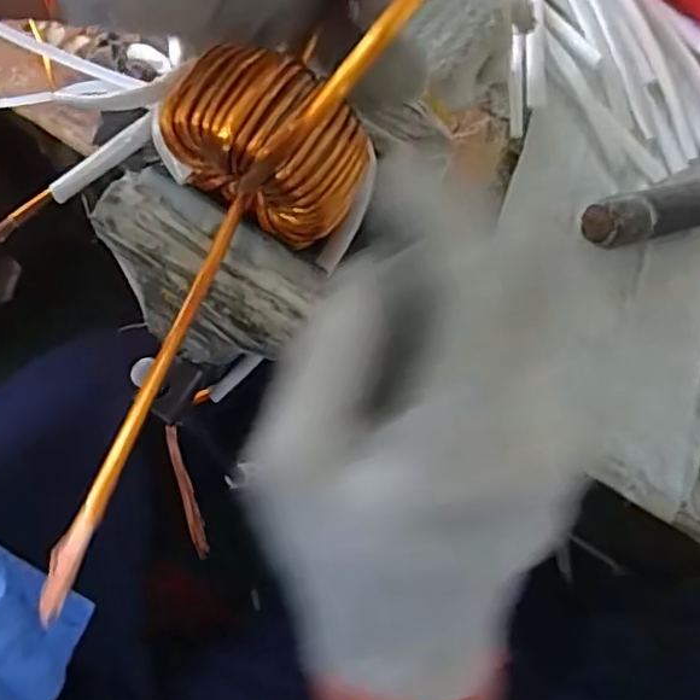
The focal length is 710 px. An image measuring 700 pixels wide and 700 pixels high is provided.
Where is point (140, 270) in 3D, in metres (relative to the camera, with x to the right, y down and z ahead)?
(-0.084, -0.032, 0.270)

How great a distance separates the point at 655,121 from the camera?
1.474ft

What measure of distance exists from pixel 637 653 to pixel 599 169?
72.3 centimetres

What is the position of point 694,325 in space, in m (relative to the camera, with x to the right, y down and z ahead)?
(0.182, -0.016, 0.423)

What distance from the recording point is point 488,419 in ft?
0.598

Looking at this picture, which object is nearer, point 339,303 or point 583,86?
point 339,303

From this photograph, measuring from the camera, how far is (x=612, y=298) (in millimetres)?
421

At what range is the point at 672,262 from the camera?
0.431 metres

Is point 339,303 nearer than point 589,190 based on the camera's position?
Yes

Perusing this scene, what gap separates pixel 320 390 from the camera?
216mm

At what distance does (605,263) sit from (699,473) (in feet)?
0.390

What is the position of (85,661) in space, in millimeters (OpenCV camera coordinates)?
(-184, 211, 482)

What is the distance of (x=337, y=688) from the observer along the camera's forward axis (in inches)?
8.91

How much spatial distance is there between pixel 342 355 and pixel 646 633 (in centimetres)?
89.0

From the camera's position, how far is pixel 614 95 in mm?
447

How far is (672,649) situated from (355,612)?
2.647ft

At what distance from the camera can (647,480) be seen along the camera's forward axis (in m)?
0.392

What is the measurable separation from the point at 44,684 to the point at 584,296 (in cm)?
38.0

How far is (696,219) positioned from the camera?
0.422 meters

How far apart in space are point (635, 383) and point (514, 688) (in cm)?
74.6
